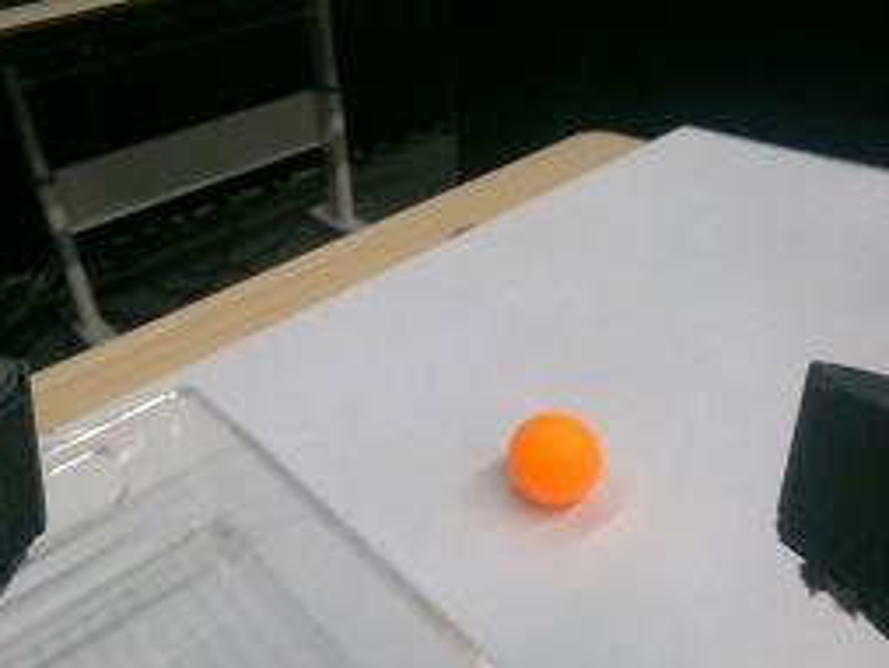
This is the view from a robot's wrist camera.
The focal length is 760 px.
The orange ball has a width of 0.039 metres.
